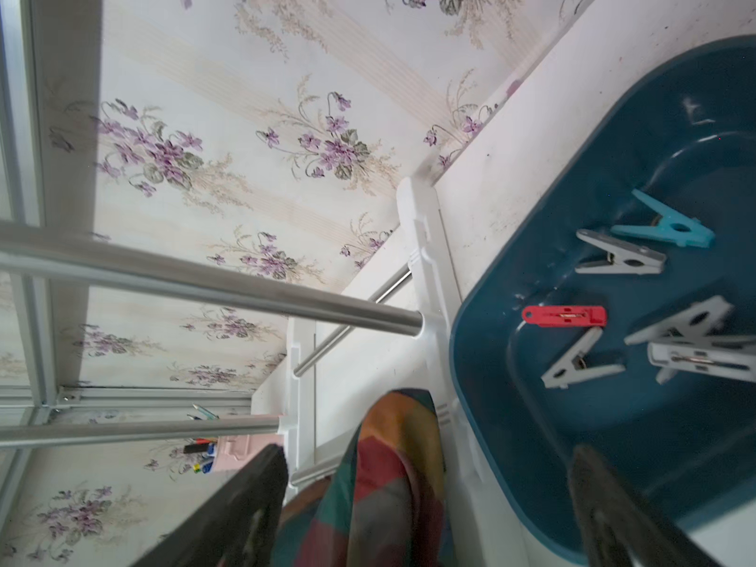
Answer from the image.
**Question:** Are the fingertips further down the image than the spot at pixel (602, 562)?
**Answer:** No.

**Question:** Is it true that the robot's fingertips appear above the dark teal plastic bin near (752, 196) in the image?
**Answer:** No.

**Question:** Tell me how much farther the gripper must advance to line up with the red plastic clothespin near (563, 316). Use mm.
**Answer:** 139 millimeters.

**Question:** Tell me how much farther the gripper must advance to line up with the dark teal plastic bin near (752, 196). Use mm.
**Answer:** 121 millimeters.

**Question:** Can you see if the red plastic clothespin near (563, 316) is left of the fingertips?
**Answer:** No.

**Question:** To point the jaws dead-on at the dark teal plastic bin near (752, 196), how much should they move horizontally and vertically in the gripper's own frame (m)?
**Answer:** Right by 0.185 meters and up by 0.047 meters.

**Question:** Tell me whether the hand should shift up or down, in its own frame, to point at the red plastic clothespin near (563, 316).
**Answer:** Down.

